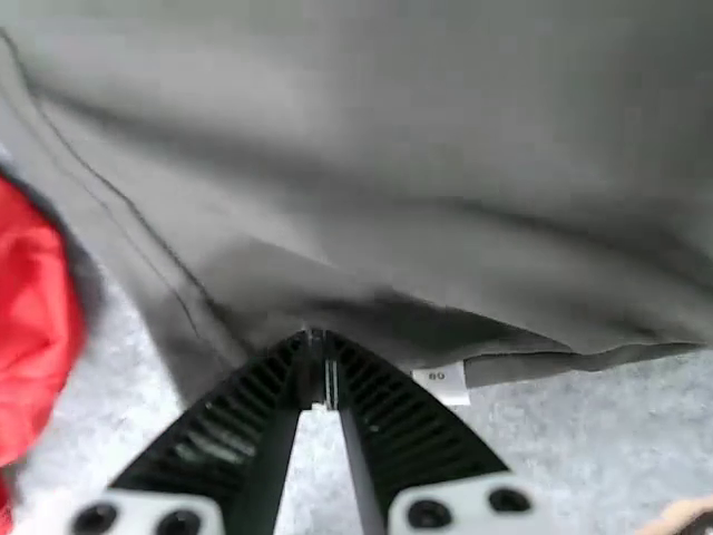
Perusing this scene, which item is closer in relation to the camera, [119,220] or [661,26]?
[661,26]

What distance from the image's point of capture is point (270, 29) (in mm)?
121

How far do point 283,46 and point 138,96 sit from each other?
39 millimetres

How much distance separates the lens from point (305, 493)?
0.679 ft

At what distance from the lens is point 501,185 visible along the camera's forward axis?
0.136 metres

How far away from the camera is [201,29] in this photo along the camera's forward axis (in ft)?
0.397

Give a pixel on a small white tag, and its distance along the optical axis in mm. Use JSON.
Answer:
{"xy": [445, 382], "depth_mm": 167}

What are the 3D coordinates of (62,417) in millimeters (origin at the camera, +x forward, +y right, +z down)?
(182, -100, 56)

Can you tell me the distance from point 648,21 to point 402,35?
0.057 metres

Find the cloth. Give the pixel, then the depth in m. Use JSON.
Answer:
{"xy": [368, 167], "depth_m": 0.134}

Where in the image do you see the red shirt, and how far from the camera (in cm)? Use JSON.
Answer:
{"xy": [33, 323], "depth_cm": 15.3}

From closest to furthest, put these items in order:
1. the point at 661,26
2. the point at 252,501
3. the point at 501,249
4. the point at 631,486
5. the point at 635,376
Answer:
the point at 252,501 < the point at 661,26 < the point at 501,249 < the point at 635,376 < the point at 631,486

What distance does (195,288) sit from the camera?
153mm

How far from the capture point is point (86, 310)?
16.2cm

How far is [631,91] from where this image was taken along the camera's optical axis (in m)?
0.126

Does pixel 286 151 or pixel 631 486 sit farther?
pixel 631 486

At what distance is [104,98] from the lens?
0.418ft

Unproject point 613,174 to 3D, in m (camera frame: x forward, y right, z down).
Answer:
(0.134, 0.071, -0.023)

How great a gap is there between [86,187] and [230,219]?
0.134 ft

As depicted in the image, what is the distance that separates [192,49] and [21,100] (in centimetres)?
4.7
